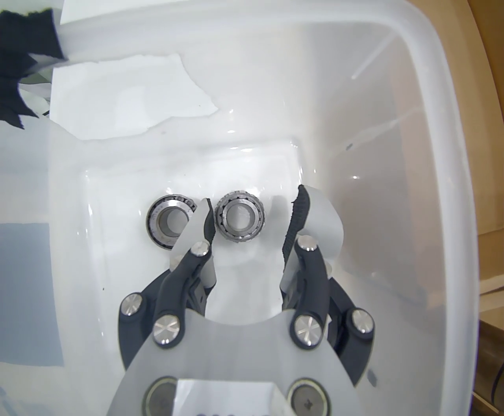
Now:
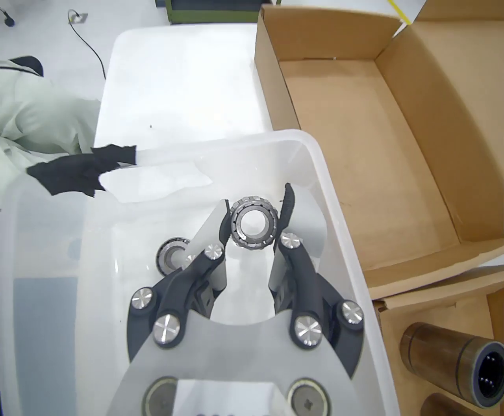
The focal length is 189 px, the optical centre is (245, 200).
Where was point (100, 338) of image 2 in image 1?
[83, 307]
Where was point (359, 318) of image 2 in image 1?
on the gripper
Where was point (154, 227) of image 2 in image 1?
[138, 176]
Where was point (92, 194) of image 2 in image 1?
[19, 124]
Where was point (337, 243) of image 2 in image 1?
[441, 233]
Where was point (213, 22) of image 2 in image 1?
out of view
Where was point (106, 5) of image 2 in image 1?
out of view
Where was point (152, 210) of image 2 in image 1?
[134, 153]
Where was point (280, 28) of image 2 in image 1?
out of view
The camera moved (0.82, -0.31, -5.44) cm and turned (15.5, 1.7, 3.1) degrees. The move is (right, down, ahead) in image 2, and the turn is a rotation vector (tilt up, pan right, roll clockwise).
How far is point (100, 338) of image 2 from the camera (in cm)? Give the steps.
Same point in image 1: (83, 307)
Lens distortion: too large to triangulate
Depth ≈ 16.0 cm
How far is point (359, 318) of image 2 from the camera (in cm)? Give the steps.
Same point in image 1: it moves with the camera, so can't triangulate
Depth ≈ 6.3 cm
